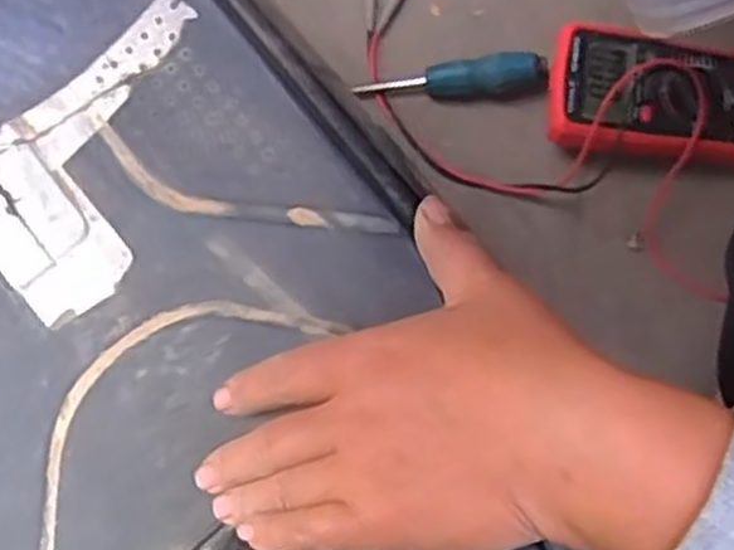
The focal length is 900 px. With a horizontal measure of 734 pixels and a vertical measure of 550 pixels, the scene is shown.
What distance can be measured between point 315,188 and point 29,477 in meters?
0.172

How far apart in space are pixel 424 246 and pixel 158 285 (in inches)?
4.69

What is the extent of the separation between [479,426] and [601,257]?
421mm

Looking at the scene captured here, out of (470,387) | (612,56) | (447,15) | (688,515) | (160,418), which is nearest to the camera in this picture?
(688,515)

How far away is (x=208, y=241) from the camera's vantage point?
15.35 inches

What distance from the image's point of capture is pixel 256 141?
15.17 inches

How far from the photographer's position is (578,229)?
67.9 cm

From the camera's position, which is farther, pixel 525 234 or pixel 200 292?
pixel 525 234

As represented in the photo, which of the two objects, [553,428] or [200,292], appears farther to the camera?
[200,292]

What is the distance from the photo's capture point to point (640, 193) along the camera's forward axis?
0.668 m

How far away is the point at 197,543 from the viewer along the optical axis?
36.6 cm

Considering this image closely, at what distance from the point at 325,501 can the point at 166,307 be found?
0.405 feet

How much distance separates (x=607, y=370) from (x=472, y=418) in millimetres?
46

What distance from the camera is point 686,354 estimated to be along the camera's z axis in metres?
0.672

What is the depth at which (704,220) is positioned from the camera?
66.9 centimetres

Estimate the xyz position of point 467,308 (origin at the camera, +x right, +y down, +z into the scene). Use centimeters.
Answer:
(3.6, 1.2, 31.7)

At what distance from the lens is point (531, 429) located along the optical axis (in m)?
0.278

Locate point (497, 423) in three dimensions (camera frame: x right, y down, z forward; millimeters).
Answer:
(42, 47, 283)

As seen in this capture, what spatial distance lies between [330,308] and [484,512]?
4.75 inches

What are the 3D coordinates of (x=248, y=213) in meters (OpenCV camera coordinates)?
(-0.050, -0.026, 0.386)

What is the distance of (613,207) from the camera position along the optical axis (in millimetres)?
673

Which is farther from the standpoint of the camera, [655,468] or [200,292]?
[200,292]

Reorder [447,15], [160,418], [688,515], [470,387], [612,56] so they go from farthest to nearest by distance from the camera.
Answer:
[447,15], [612,56], [160,418], [470,387], [688,515]
